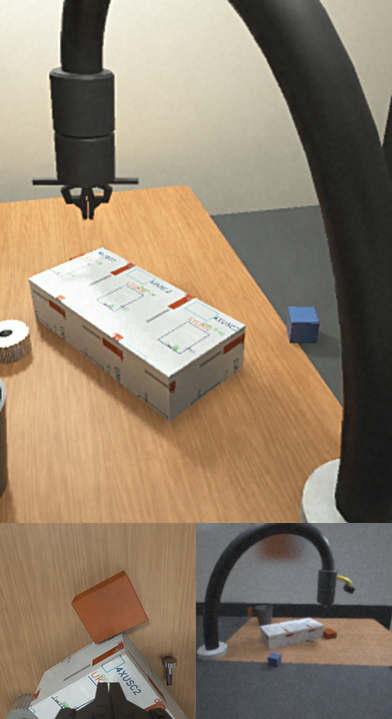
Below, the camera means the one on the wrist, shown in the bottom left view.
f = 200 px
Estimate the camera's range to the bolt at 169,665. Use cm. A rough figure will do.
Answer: 20 centimetres
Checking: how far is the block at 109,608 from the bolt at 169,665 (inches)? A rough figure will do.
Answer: 4 inches
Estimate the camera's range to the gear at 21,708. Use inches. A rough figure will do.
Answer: 9 inches
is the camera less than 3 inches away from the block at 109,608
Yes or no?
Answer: No
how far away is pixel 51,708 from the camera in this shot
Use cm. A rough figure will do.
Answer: 17 centimetres
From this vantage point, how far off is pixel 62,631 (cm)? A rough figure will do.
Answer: 21 centimetres
